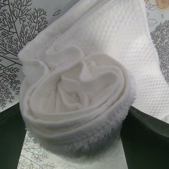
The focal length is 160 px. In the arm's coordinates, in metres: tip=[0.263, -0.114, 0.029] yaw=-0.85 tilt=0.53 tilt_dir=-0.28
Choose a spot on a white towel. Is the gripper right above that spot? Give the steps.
White towel: at (77, 92)
Spot straight below the gripper: (72, 103)
Offset right in the picture: about -0.011 m (measured in the arm's xy plane; from this camera angle, the point appears right of the landing spot)
Offset up in the picture: about 0.036 m
Picture right, in the arm's axes = (cos(yaw), sin(yaw)) = (cos(-0.85), sin(-0.85)) = (0.660, -0.751)
Picture up, in the arm's axes = (-sin(yaw), cos(yaw)) = (0.751, 0.660)
Move = offset right * picture right + offset up * picture up = -0.011 * (0.660, -0.751) + 0.036 * (0.751, 0.660) = (0.020, 0.032) m
Goal = tip + move = (0.263, -0.114) + (0.020, 0.032) = (0.283, -0.082) m
Distance to move = sqrt(0.020^2 + 0.032^2) = 0.038 m
Lined up (within 0.02 m)? 0.038 >= 0.02, so no
